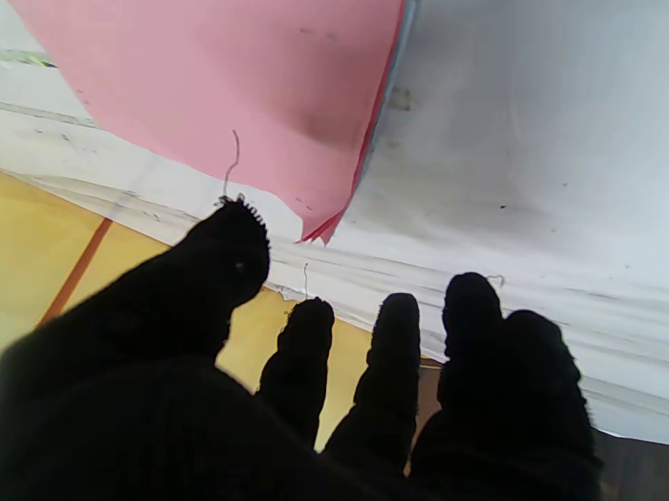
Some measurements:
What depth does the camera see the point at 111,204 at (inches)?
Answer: Around 14.6 inches.
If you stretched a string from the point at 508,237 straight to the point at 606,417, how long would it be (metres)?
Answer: Around 0.358 metres.
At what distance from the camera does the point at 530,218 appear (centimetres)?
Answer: Around 15.5 centimetres.
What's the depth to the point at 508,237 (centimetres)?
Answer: Around 17.2 centimetres.
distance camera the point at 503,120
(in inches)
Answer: Around 4.7 inches.
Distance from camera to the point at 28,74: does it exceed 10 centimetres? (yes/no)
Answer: Yes.
